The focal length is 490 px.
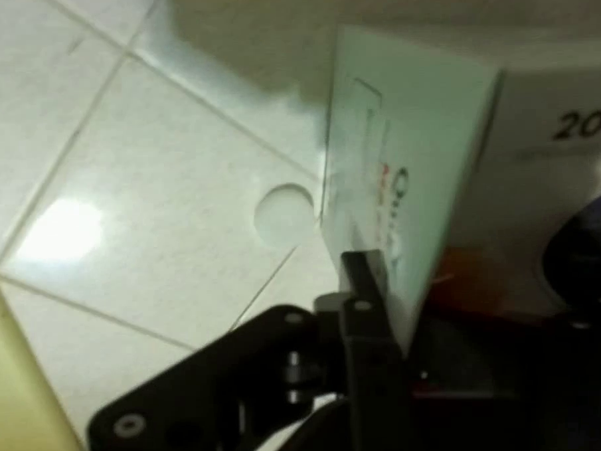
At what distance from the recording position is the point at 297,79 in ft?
0.665

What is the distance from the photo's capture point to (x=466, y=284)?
4.79 inches

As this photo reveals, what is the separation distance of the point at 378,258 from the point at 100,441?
9.3cm

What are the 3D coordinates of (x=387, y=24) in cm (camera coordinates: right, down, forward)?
(3.4, -7.9, 19.6)

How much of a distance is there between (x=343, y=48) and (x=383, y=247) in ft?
0.288

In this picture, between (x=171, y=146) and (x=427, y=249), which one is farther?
(x=171, y=146)

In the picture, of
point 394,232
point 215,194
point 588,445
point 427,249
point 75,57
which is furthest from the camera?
point 215,194

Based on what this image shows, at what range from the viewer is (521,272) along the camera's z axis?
0.121 metres

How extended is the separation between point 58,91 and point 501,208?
0.154m

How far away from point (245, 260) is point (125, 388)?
9.3 centimetres

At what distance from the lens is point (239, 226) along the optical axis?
0.224 metres

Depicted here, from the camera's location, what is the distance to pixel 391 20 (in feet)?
0.672

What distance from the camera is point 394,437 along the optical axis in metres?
0.075

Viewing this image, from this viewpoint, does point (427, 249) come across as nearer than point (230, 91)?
Yes

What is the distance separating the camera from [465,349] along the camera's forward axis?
105 mm

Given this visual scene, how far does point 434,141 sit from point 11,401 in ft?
0.736

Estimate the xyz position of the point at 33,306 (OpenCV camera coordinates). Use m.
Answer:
(-0.117, 0.036, 0.208)

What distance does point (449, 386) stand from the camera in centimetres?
10.0

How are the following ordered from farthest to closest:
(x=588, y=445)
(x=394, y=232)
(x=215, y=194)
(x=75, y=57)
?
(x=215, y=194) → (x=75, y=57) → (x=394, y=232) → (x=588, y=445)

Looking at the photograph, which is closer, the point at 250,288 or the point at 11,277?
the point at 11,277

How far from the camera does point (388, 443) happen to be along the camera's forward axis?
2.92 inches

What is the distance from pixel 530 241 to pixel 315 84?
0.394 feet

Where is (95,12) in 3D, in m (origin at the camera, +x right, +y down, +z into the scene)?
(-0.071, -0.074, 0.167)
